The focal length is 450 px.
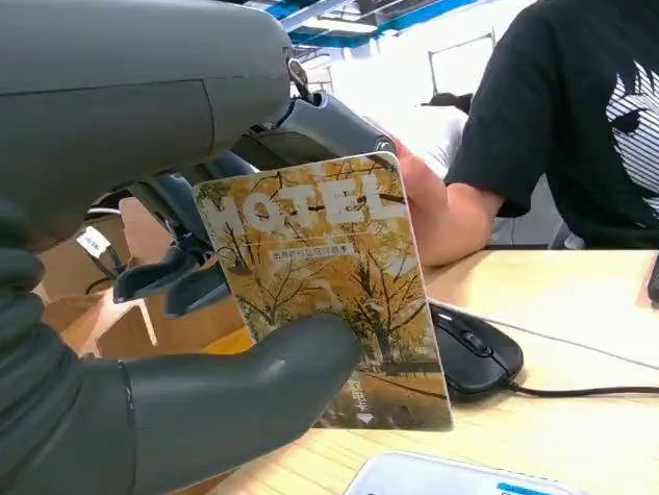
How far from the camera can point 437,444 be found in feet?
0.64

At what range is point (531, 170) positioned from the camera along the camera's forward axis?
53.9 centimetres

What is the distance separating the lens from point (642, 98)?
0.50 m

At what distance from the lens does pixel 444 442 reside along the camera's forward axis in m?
0.20

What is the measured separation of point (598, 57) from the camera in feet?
1.68

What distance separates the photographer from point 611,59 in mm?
507

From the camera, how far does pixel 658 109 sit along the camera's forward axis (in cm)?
50.0

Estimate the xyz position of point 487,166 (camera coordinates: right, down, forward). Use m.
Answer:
(0.193, -0.099, 0.533)

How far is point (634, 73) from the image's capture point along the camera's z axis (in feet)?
1.65

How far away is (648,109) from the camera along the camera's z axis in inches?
19.78
